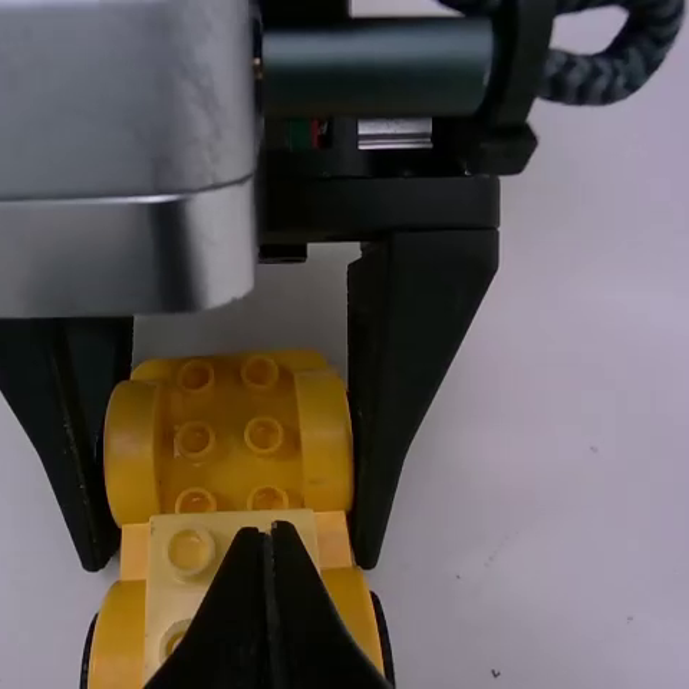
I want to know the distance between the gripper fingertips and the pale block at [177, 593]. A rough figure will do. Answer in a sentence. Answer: Right now, the pale block at [177, 593] is 0.02 m from the gripper tips.
